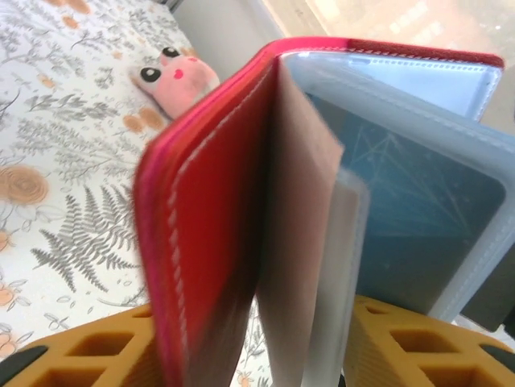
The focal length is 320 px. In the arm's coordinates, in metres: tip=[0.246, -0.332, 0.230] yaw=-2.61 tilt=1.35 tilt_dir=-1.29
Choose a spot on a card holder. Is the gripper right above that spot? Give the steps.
Card holder: at (240, 185)
Where the gripper would land: (260, 311)
Offset right in the picture ~ -0.032 m
Offset up in the picture ~ 0.012 m
Picture right, in the arm's axes = (cos(yaw), sin(yaw)) = (cos(-2.61), sin(-2.61)) = (-0.862, -0.507)
Picture up, in the arm's axes = (-sin(yaw), cos(yaw)) = (0.507, -0.862)
Move = offset right * picture right + offset up * picture up = -0.032 * (-0.862, -0.507) + 0.012 * (0.507, -0.862) = (0.034, 0.006) m
Goal = tip + move = (0.246, -0.332) + (0.034, 0.006) = (0.280, -0.326) m
Distance to move = sqrt(0.034**2 + 0.006**2) = 0.035 m
Lined up (within 0.02 m)? 0.035 >= 0.02, so no
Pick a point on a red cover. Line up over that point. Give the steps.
Red cover: at (201, 185)
Where the gripper would land: (260, 311)
Offset right in the picture ~ -0.046 m
Offset up in the picture ~ -0.002 m
Picture right, in the arm's axes = (cos(yaw), sin(yaw)) = (cos(-2.61), sin(-2.61)) = (-0.862, -0.507)
Picture up, in the arm's axes = (-sin(yaw), cos(yaw)) = (0.507, -0.862)
Move = offset right * picture right + offset up * picture up = -0.046 * (-0.862, -0.507) + (-0.002) * (0.507, -0.862) = (0.039, 0.025) m
Goal = tip + move = (0.246, -0.332) + (0.039, 0.025) = (0.285, -0.307) m
Distance to move = sqrt(0.039**2 + 0.025**2) = 0.046 m
Lined up already (within 0.02 m)? 0.046 >= 0.02, so no
